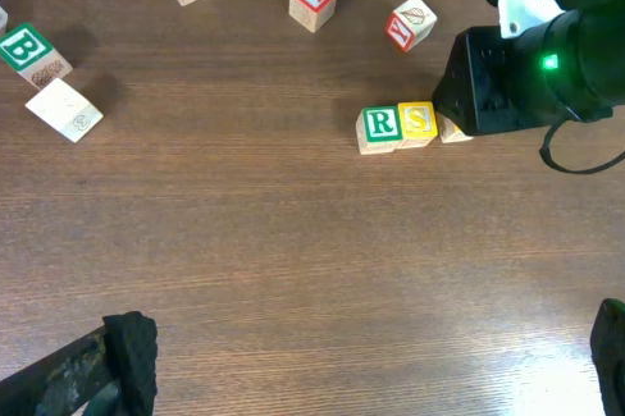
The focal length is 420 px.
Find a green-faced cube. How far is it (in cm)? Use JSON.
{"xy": [379, 132], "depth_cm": 33.6}
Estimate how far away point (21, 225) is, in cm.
30.0
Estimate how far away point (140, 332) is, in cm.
8.5
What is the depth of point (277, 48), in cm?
37.0
